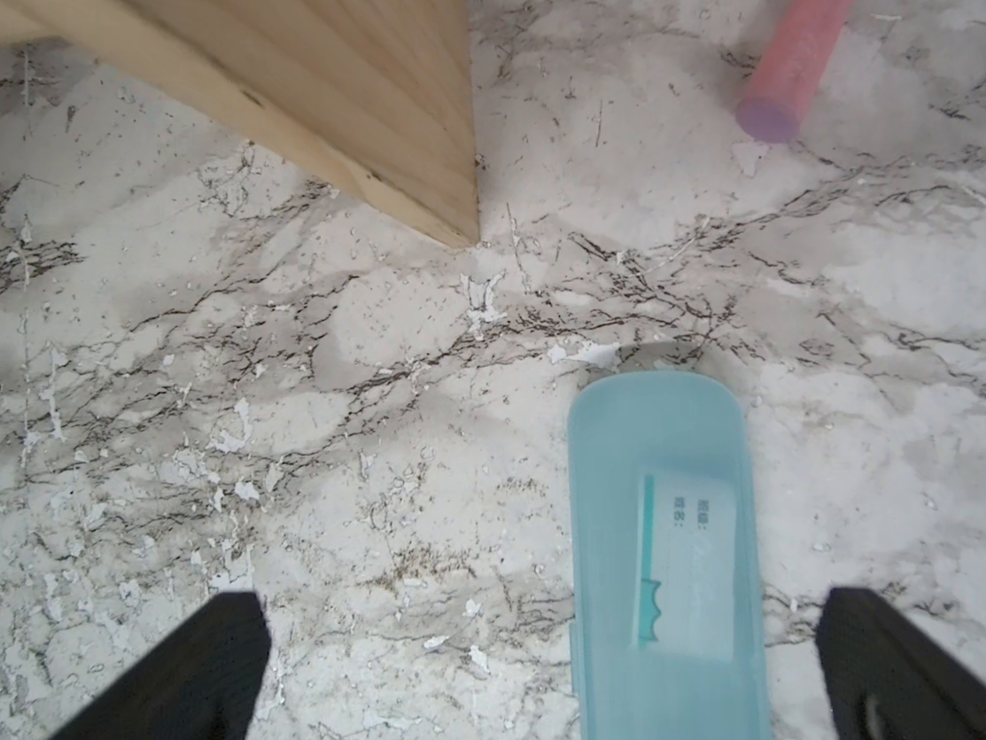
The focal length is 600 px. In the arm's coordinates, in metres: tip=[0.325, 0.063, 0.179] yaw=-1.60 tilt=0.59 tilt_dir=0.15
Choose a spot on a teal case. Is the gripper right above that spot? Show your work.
Teal case: pixel (665, 637)
Where the gripper would land: (572, 467)
Gap right in the image: about 0.038 m
Gap up in the image: about -0.062 m
Image right, in the arm's axes = (cos(yaw), sin(yaw)) = (cos(-1.60), sin(-1.60)) = (-0.029, -1.000)
Image up, in the arm's axes = (-sin(yaw), cos(yaw)) = (1.000, -0.029)
Move = gap right * image right + gap up * image up = 0.038 * (-0.029, -1.000) + (-0.062) * (1.000, -0.029) = (-0.063, -0.036) m
Goal = tip + move = (0.325, 0.063) + (-0.063, -0.036) = (0.262, 0.027) m
Distance to move = sqrt((-0.063)^2 + (-0.036)^2) = 0.073 m
Lined up (within 0.02 m)? 0.073 >= 0.02, so no
